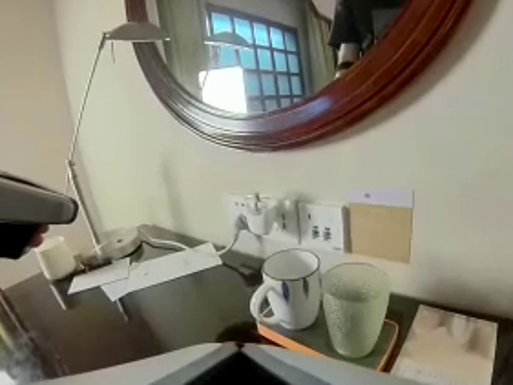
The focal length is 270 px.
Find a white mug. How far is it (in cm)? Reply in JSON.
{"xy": [289, 289], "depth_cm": 32.7}
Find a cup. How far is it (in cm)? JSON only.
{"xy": [355, 289], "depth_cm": 32.0}
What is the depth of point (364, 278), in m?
0.317
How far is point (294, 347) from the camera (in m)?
0.342
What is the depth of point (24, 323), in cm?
45.9
